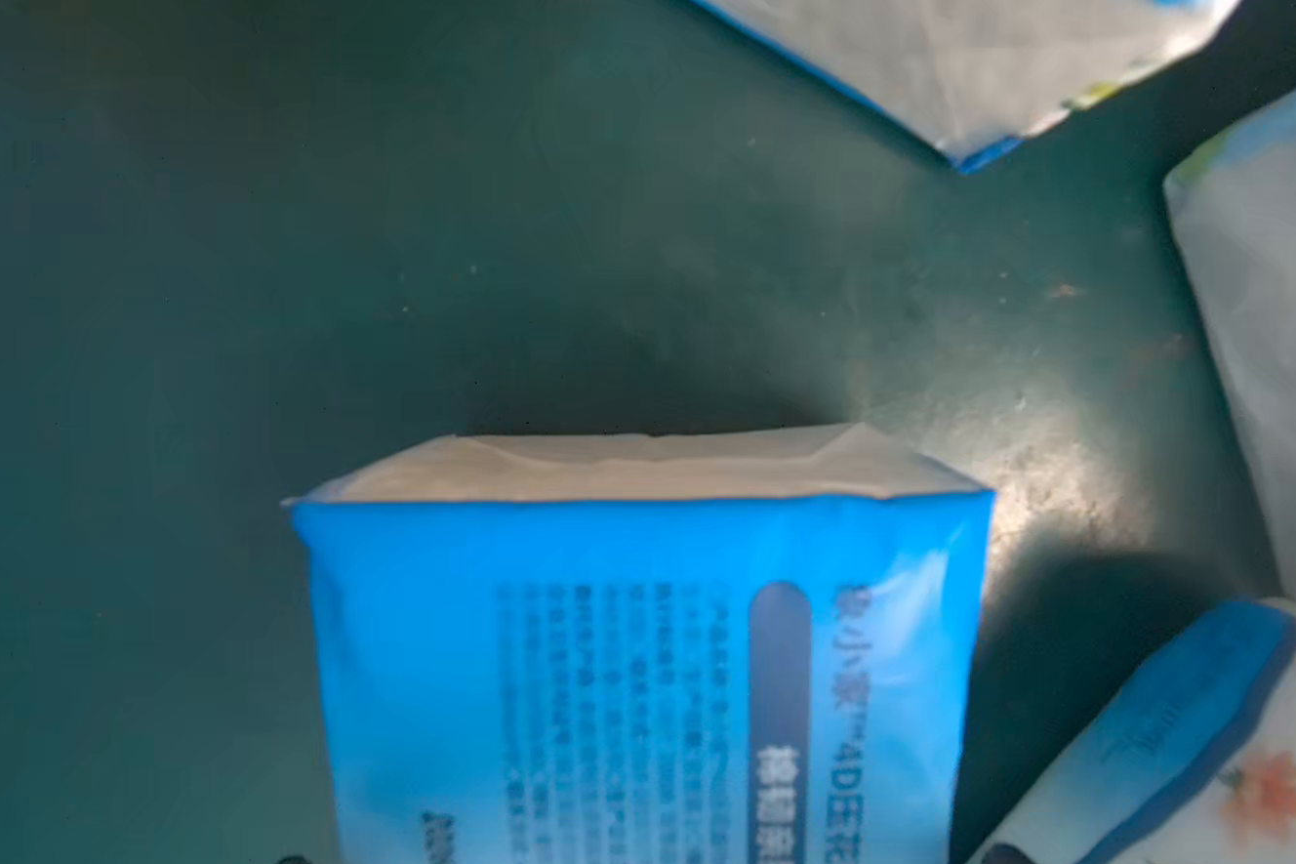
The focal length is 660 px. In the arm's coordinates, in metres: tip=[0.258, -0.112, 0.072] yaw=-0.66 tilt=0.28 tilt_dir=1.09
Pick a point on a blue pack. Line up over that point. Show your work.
Blue pack: pixel (645, 721)
Spot straight below the gripper: (644, 848)
Error right in the image: about 0.000 m
Error up in the image: about 0.024 m
Image right, in the arm's axes = (cos(yaw), sin(yaw)) = (cos(-0.66), sin(-0.66)) = (0.790, -0.613)
Image up, in the arm's axes = (-sin(yaw), cos(yaw)) = (0.613, 0.790)
Move = error right * image right + error up * image up = 0.000 * (0.790, -0.613) + 0.024 * (0.613, 0.790) = (0.015, 0.019) m
Goal = tip + move = (0.258, -0.112) + (0.015, 0.019) = (0.273, -0.093) m
Length of the move = sqrt(0.015^2 + 0.019^2) = 0.024 m
Lined up to begin with (within 0.02 m)? 0.024 >= 0.02, so no
